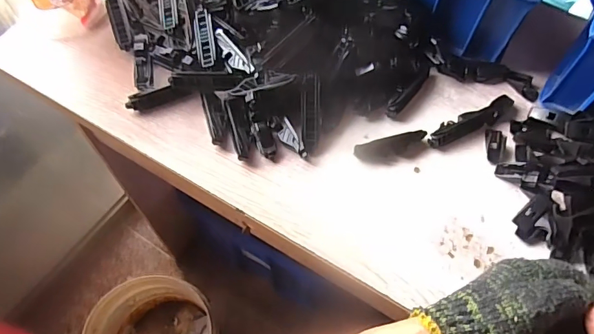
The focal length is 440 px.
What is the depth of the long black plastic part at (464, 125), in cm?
47.7
